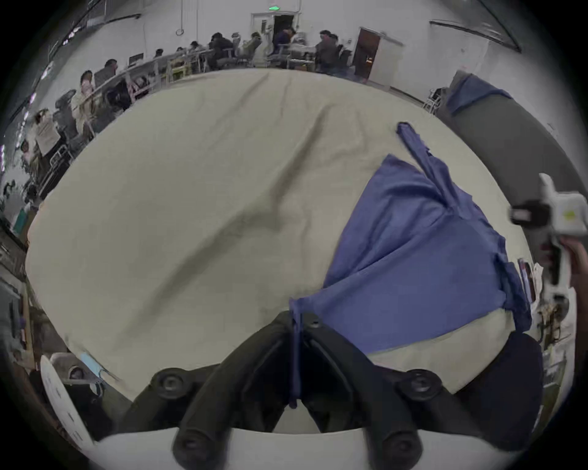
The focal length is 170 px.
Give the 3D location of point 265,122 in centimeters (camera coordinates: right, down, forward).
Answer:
(-5.7, -22.7, 30.0)

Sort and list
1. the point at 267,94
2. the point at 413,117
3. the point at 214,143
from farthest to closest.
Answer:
1. the point at 413,117
2. the point at 267,94
3. the point at 214,143

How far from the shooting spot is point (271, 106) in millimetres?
349

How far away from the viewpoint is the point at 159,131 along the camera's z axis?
0.972 feet

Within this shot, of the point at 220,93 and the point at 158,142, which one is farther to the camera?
the point at 220,93

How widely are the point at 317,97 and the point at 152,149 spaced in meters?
0.467

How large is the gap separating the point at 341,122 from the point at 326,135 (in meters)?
0.088

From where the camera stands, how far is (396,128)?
1.234ft

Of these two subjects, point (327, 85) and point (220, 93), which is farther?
point (327, 85)

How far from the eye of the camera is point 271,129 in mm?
284

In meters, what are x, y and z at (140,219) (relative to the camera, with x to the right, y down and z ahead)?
(-0.207, -0.022, 0.175)

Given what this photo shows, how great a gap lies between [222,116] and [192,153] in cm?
15.4

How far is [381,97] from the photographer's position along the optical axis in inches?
22.71

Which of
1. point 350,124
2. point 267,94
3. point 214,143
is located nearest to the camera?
point 214,143

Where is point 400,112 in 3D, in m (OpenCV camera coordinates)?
(0.413, -0.482, 0.485)

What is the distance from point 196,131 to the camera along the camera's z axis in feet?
0.920

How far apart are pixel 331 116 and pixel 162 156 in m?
0.370

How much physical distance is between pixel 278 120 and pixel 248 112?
87mm

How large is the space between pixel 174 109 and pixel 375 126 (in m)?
0.593

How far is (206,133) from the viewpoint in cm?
27.4

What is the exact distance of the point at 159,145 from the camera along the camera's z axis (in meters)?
0.261

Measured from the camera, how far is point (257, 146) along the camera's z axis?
25.3cm
